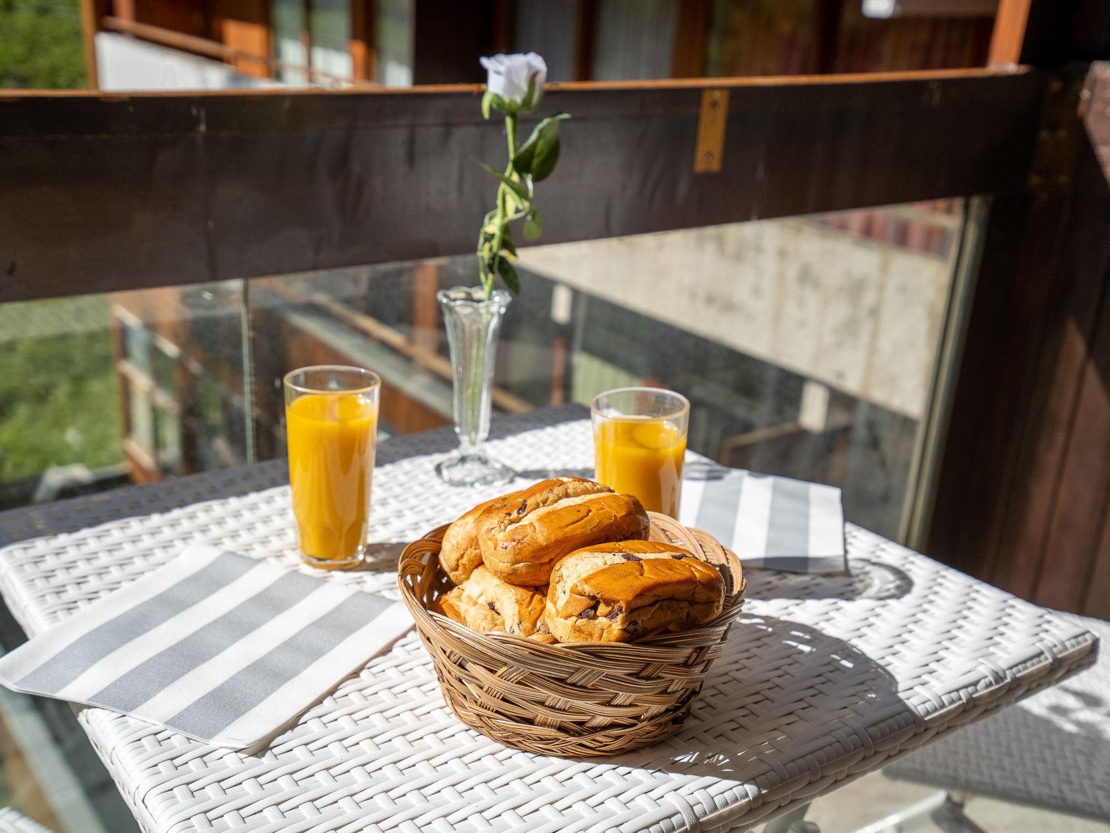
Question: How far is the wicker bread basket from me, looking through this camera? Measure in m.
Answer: 0.89 m

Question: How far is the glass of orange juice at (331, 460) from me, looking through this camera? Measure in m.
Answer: 1.12 m

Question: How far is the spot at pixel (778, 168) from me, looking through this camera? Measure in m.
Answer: 1.65 m

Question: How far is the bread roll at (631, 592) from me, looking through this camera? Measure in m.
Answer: 0.90 m

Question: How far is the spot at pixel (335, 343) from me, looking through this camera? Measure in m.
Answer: 1.50 m

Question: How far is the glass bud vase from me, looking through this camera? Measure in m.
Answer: 1.24 m

